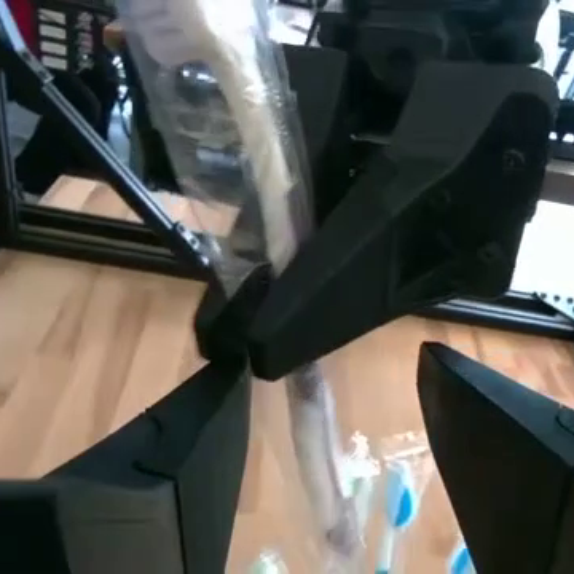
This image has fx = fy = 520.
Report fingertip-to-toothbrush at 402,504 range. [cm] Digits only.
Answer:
15.6
